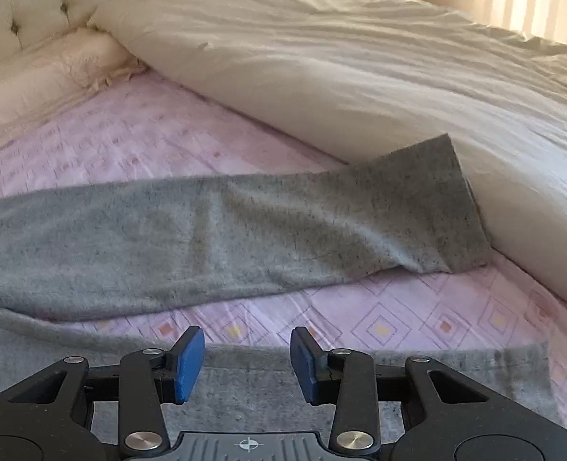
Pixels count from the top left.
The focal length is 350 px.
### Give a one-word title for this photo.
Bedding

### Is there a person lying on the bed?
No, nobody is there.

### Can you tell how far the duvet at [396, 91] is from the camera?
40.2 cm

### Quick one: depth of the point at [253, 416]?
20.0 cm

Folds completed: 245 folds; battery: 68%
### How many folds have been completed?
245 folds

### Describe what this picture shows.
A black robot gripper with blue fingertips faces a bed with a pink patterned sheet, a rolled-back cream cover and pieces of grey cloth lying on it.

